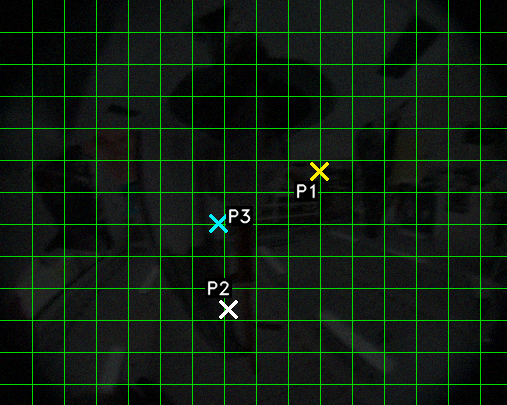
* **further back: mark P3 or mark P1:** Mark P1
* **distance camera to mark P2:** 0.21 m
